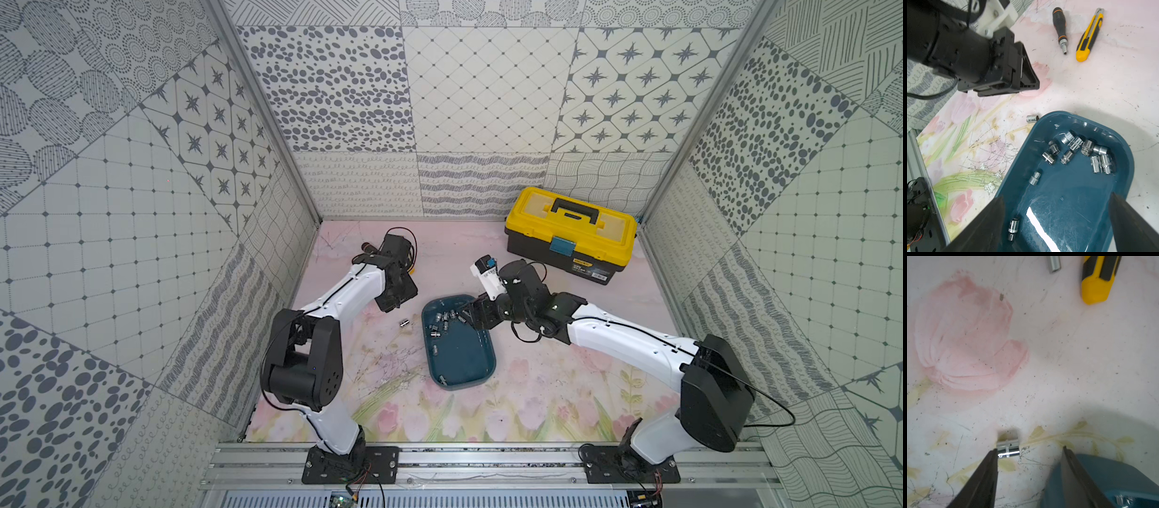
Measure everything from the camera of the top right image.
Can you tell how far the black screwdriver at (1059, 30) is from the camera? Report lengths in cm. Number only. 37.3
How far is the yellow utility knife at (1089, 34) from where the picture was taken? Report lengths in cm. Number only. 33.1
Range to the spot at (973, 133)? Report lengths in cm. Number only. 42.1
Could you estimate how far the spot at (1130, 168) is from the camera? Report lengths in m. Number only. 0.161
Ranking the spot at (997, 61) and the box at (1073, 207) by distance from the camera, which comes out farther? box at (1073, 207)
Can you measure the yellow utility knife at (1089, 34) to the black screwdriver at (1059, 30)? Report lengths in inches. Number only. 3.4
